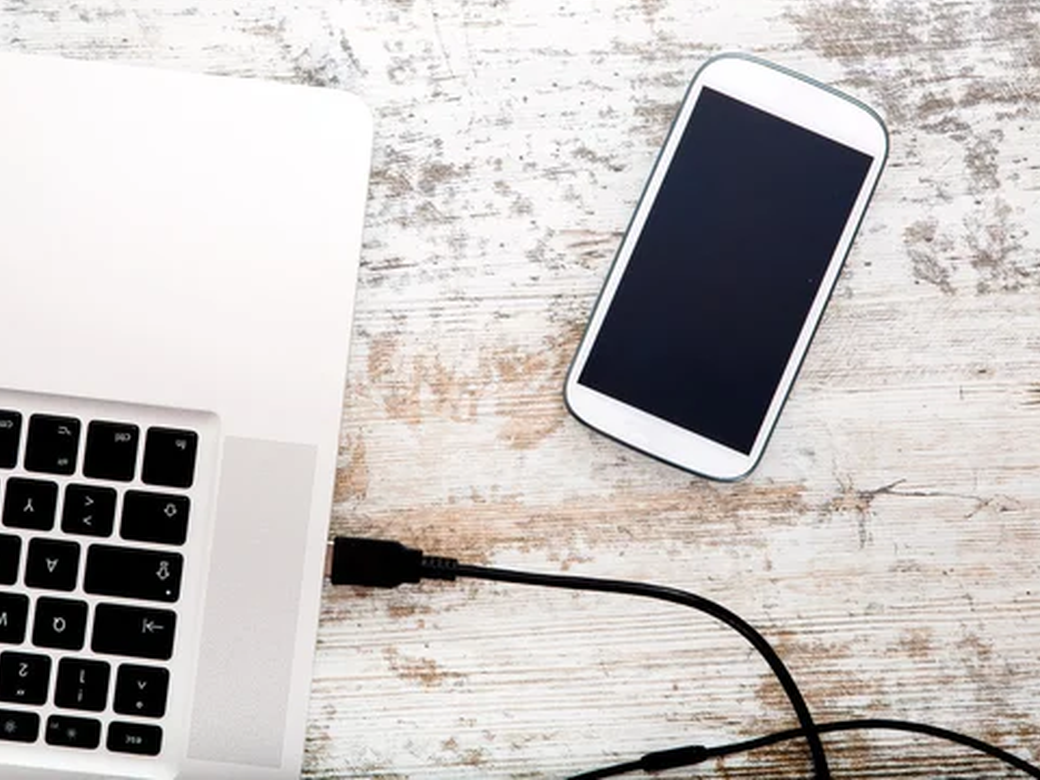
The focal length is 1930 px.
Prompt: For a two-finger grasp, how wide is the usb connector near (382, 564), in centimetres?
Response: Maybe 1.5 cm.

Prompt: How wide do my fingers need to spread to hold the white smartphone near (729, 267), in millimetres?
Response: About 70 mm.

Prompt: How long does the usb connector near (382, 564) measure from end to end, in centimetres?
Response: It measures roughly 4.3 cm.

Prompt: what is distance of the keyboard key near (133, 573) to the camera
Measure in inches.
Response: Approximately 23.9 in.

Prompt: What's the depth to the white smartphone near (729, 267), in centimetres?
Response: Close to 64.4 cm.

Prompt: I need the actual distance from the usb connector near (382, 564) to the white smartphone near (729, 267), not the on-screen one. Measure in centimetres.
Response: About 15.1 cm, straight-line.

